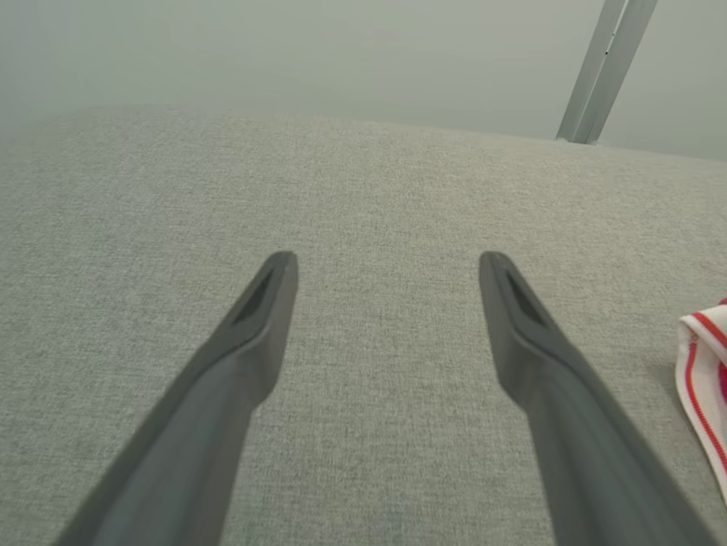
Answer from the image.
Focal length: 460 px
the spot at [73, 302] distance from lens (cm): 21.9
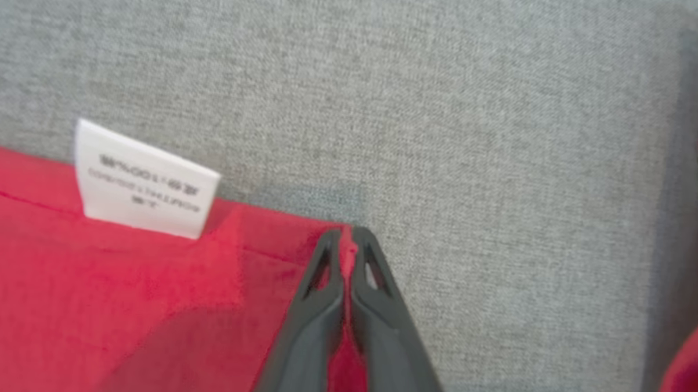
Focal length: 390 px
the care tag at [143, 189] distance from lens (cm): 7.4
